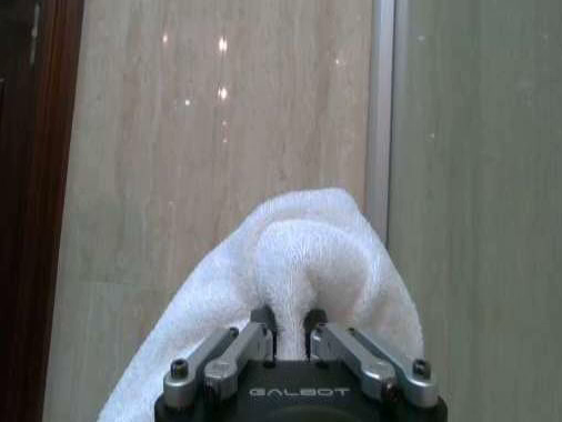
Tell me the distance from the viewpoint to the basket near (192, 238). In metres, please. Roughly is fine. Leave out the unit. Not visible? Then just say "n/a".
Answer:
n/a
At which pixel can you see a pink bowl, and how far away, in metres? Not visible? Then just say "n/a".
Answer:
n/a
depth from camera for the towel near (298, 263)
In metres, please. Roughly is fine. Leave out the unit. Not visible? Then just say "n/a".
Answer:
0.20
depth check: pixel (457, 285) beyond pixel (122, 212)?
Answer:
No
